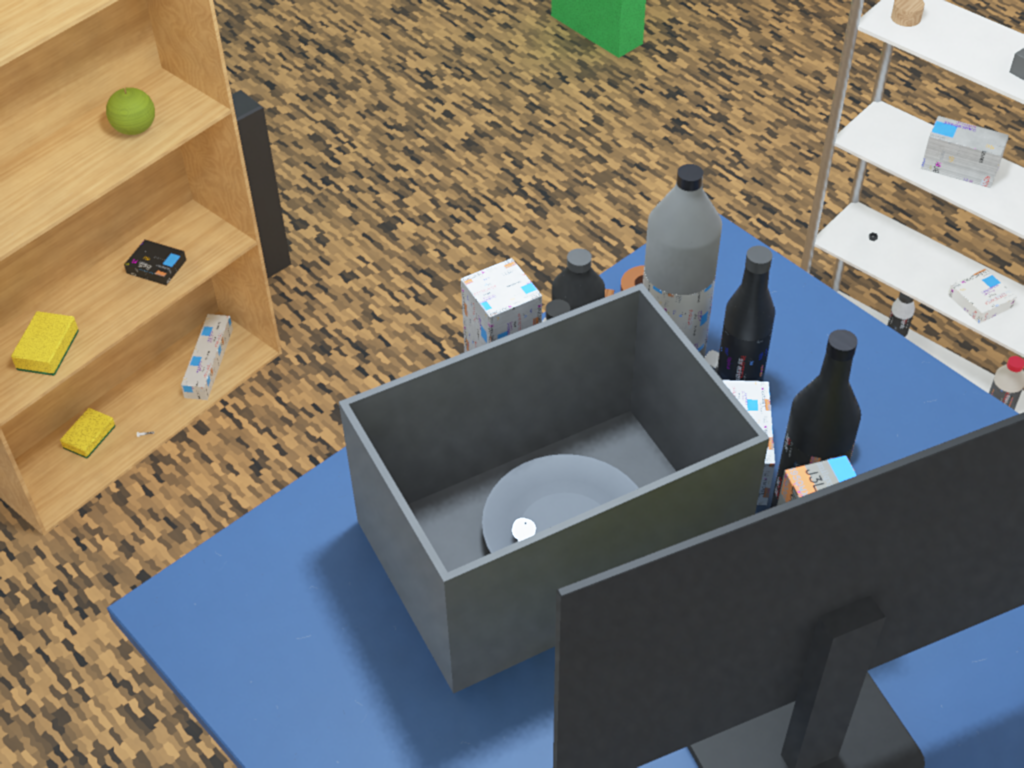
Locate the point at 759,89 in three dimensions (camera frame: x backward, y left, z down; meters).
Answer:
(-3.519, -0.600, -0.714)

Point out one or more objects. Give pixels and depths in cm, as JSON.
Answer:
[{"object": "bottle", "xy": [684, 255], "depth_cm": 170.4}]

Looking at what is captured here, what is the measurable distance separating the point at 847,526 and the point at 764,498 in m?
0.516

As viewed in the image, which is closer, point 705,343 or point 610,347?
point 610,347

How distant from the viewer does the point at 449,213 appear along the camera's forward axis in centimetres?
324.1

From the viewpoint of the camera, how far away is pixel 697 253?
1.704 meters

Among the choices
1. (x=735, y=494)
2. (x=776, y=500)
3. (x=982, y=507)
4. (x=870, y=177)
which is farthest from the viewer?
(x=870, y=177)

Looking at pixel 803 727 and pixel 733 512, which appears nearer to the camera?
pixel 803 727

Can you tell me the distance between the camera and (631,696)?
4.177 feet

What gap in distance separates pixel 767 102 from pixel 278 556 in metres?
2.179

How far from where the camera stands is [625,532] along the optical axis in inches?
59.65

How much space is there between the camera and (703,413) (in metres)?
1.634

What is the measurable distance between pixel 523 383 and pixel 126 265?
1.226 m

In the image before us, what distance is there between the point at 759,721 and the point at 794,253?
1.761m

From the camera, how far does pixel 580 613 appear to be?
113.0 cm

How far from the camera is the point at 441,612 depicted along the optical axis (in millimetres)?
1476

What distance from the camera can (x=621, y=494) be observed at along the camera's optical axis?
5.669 feet

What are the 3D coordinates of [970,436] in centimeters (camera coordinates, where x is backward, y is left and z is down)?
(-119.7, -37.8, 4.3)
